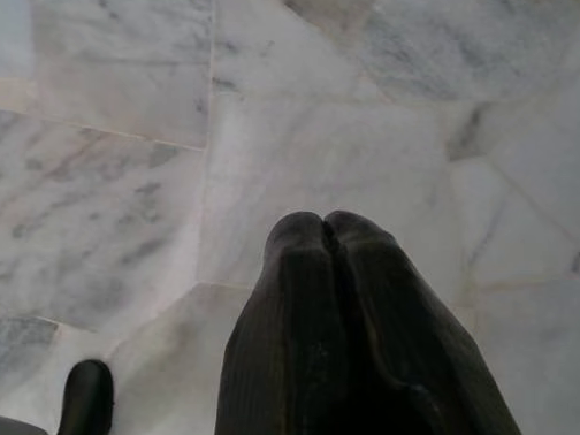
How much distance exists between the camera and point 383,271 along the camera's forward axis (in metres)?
0.069

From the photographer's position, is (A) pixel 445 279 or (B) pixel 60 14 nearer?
(A) pixel 445 279

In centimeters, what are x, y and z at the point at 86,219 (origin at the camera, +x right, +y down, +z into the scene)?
(-33.5, 0.3, 74.4)

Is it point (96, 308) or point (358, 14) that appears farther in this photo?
point (358, 14)

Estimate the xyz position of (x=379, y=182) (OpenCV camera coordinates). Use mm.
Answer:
(144, -58, 760)

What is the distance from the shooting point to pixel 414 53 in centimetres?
81.4

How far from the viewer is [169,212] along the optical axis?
74.4 centimetres

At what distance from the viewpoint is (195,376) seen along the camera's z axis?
682mm

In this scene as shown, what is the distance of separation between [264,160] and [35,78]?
0.457 metres

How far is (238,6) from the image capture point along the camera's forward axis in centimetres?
83.8

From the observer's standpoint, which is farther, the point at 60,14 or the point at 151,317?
the point at 60,14

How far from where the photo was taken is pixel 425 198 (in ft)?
2.480

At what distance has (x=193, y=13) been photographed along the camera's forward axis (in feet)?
2.748

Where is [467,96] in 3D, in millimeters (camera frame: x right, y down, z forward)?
(302, -208, 797)

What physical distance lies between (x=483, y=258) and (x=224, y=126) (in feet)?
1.538

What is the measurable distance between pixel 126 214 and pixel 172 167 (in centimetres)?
10.8

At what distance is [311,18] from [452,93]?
0.284 meters

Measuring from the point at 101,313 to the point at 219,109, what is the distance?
383mm

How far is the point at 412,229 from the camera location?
745mm

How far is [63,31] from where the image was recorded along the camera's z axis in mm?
839

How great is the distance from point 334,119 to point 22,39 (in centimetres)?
61.1
